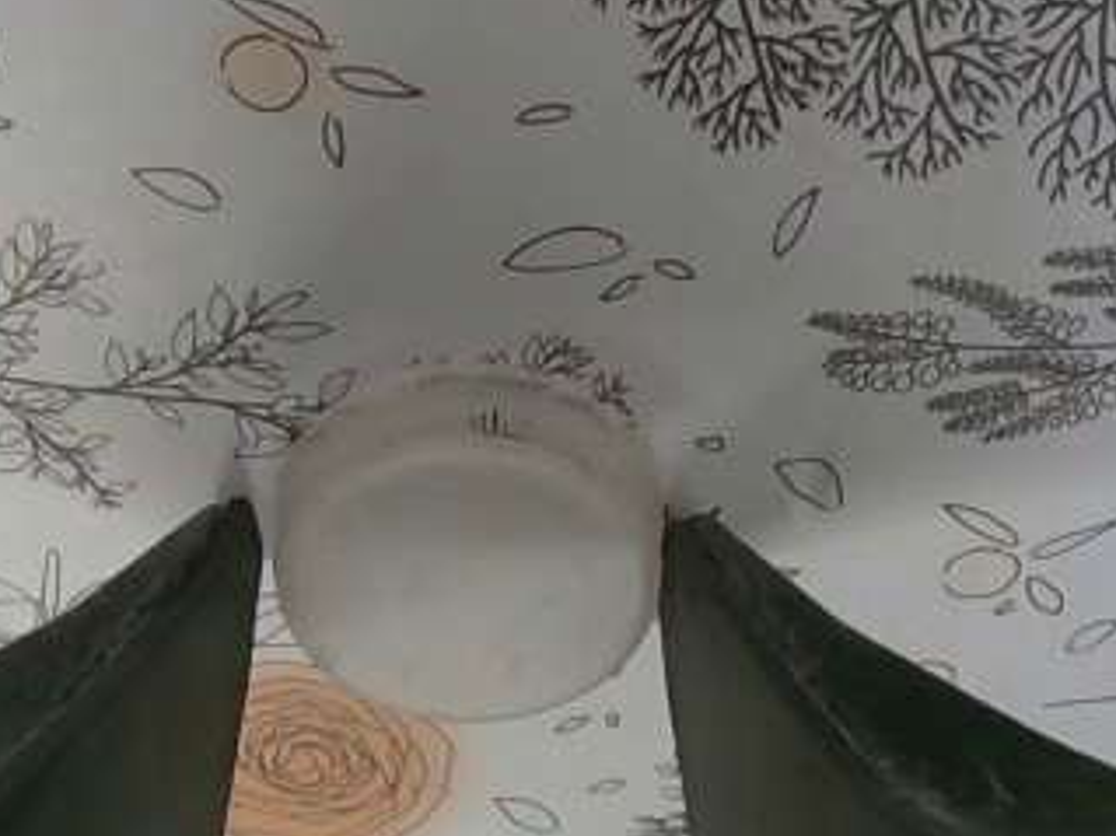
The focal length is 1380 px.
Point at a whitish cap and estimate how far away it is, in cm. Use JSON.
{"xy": [467, 533], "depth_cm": 13.3}
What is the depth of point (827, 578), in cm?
15.2
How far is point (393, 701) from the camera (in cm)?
14.5
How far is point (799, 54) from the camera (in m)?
0.117
